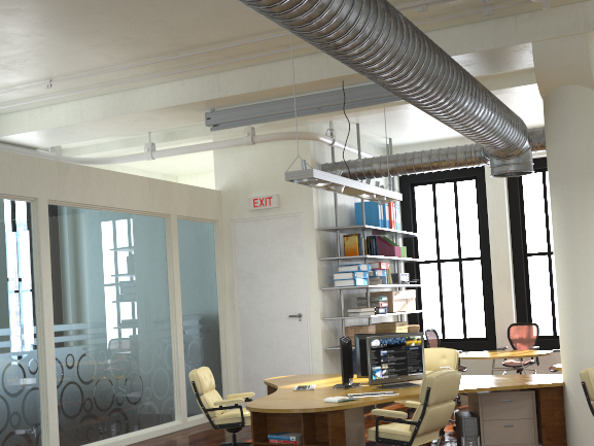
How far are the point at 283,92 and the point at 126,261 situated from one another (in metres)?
3.08

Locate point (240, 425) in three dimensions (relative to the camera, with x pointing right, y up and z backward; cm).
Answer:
(-61, -218, -973)

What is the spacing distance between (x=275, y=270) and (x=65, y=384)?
4.43 metres

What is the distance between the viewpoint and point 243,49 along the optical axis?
995 centimetres

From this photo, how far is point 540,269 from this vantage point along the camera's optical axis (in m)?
22.4

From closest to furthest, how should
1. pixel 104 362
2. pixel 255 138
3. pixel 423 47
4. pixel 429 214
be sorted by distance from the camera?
pixel 423 47 < pixel 104 362 < pixel 255 138 < pixel 429 214

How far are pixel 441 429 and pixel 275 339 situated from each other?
5511 mm

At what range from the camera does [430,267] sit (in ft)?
73.8

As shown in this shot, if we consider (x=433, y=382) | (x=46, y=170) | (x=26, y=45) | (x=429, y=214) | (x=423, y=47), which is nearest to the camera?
(x=423, y=47)

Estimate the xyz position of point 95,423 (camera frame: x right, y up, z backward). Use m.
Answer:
(-2.46, -2.45, -10.85)

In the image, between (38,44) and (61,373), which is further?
(61,373)

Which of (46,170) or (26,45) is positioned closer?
(26,45)

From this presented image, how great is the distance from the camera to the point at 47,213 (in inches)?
404

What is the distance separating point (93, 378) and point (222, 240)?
156 inches

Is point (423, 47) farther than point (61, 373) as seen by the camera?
No

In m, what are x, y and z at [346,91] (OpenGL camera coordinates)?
(0.54, 1.50, -10.68)

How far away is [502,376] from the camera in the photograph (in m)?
10.5

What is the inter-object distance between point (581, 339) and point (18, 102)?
23.5 feet

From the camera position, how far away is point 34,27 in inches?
338

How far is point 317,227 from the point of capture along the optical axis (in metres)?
13.8

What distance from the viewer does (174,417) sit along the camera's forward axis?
12.6 metres

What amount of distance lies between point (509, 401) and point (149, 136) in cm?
699

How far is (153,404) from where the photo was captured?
12.1 m
